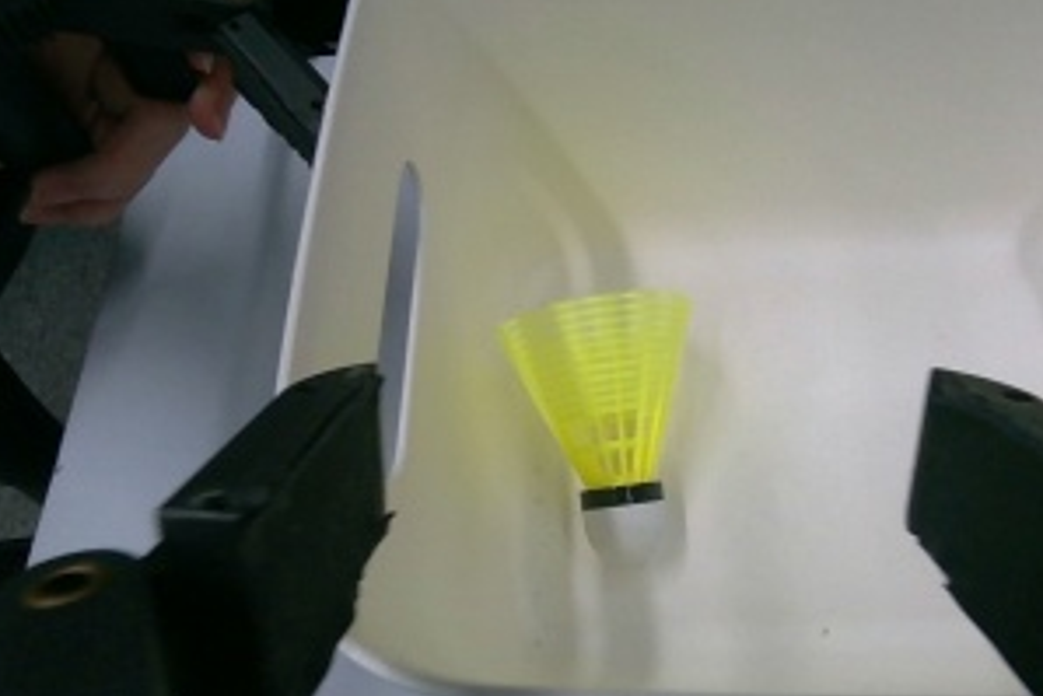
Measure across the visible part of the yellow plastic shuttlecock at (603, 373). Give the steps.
Real size ≈ 5.8 cm
Edges: (591, 299), (622, 486)
Size in pixels = √((622 - 591)² + (486 - 299)²) = 190 px
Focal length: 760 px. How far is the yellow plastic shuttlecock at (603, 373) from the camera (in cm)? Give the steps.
Depth = focal length × real size / size in pixels = 760 × 5.8 / 190 = 23.2 cm
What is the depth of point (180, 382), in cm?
29.4
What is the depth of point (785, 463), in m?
0.261
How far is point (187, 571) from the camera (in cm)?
6.6
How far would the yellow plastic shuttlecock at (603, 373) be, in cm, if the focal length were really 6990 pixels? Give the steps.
Depth = focal length × real size / size in pixels = 6990 × 5.8 / 190 = 213.4 cm
